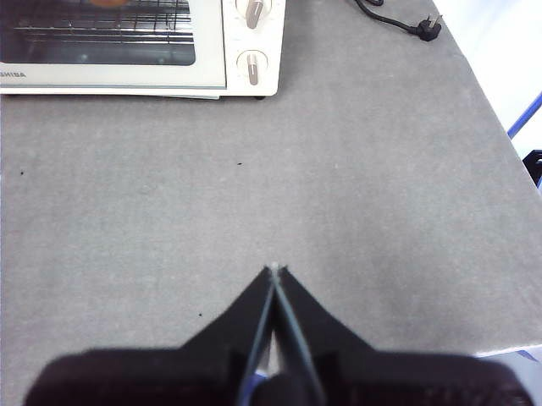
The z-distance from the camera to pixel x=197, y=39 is 0.418 m.
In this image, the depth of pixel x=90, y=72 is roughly 0.446 m.
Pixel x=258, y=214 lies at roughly 0.440 m from the camera.
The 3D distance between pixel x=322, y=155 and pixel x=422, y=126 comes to 0.157 m.
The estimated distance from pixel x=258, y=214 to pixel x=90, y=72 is 0.256 m.
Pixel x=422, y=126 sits 0.535 m from the camera.
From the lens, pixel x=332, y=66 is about 0.578 m away.
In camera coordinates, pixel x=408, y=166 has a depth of 0.498 m.
